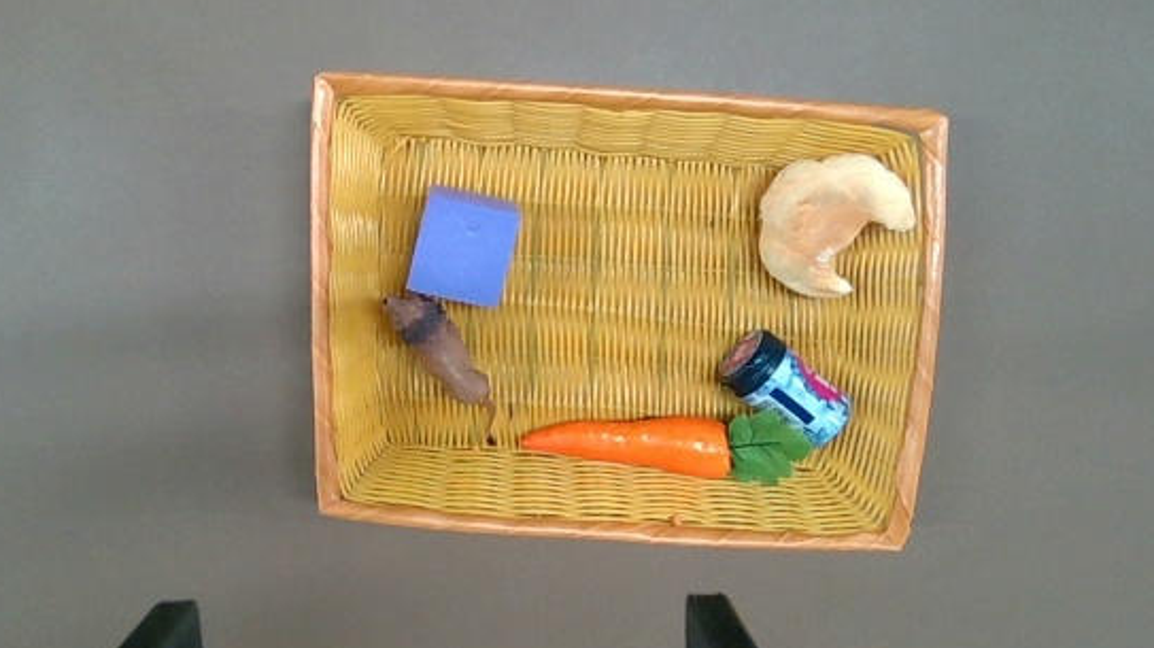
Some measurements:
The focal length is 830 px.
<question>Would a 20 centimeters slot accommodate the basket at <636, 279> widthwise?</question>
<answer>No.</answer>
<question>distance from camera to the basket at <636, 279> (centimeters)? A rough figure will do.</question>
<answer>About 57 centimeters.</answer>
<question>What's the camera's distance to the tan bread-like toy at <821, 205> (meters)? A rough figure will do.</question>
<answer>About 0.51 meters.</answer>
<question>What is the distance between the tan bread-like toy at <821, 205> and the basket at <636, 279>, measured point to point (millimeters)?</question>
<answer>About 130 millimeters.</answer>
